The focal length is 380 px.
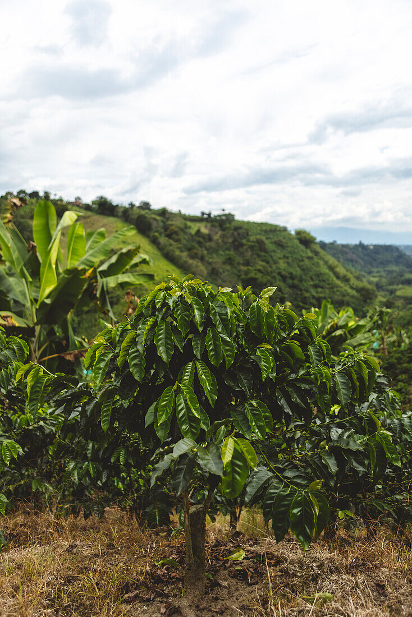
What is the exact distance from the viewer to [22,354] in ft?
9.61

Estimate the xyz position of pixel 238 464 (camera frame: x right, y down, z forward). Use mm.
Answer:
(125, 601, 1483)

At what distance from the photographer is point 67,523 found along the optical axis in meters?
3.08

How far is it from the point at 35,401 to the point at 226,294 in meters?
2.07

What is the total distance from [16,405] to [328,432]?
8.84ft

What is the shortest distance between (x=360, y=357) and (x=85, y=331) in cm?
2198

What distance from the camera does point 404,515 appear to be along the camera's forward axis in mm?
2832

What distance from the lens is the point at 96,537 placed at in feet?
9.62

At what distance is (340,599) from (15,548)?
86.7 inches

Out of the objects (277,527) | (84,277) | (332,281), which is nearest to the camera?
(277,527)

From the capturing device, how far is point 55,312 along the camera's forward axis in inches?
313

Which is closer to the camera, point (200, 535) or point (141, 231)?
point (200, 535)

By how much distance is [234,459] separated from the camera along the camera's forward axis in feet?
4.91

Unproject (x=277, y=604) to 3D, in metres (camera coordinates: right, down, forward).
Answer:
(0.38, 1.59, 2.06)

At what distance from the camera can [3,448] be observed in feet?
8.87

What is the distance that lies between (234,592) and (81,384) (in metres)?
1.55

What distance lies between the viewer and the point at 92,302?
927 centimetres

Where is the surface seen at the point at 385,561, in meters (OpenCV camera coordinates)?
(1.14, 1.61, 2.44)

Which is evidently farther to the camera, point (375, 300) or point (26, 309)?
point (375, 300)

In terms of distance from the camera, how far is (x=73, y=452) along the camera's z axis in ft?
10.6

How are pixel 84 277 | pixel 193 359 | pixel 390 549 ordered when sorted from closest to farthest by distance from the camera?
pixel 193 359
pixel 390 549
pixel 84 277

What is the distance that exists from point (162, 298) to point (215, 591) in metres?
1.80

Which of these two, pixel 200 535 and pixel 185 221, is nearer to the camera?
pixel 200 535
